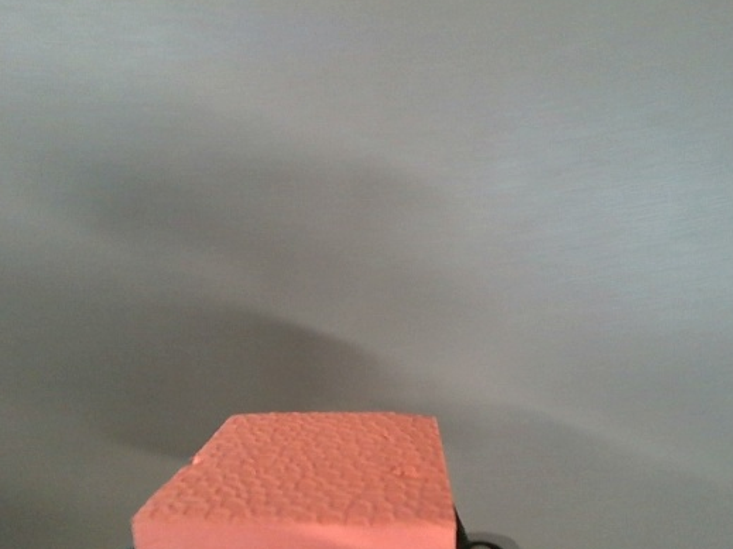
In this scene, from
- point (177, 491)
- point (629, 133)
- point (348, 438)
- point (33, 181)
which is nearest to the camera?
point (177, 491)

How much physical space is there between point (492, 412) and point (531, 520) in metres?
0.05

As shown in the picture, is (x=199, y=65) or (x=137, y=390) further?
(x=137, y=390)

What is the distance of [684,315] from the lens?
21.5 centimetres

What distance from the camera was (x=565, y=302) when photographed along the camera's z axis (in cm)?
21.8

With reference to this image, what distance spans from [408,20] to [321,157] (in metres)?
0.06

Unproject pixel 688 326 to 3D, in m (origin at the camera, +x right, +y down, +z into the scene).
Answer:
(0.128, 0.021, 0.216)

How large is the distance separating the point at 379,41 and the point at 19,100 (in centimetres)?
14.7

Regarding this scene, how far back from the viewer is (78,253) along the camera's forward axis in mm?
230

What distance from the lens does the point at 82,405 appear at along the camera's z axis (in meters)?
0.24

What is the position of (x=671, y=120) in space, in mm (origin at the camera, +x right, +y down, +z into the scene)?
(113, -57, 204)

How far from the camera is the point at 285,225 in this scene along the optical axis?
0.22m

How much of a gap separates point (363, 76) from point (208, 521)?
165 millimetres

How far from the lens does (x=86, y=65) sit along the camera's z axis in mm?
217

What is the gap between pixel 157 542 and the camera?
10.3cm

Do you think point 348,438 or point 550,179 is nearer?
point 348,438

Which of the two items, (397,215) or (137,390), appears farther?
(137,390)

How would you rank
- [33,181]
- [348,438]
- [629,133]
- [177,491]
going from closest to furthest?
[177,491] → [348,438] → [629,133] → [33,181]

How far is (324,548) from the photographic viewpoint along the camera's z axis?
101 mm

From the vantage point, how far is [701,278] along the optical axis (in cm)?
21.2

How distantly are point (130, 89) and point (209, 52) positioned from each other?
0.116 ft

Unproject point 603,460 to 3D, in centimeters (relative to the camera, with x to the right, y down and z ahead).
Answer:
(10.1, 7.9, 22.7)

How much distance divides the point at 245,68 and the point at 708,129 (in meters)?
0.17
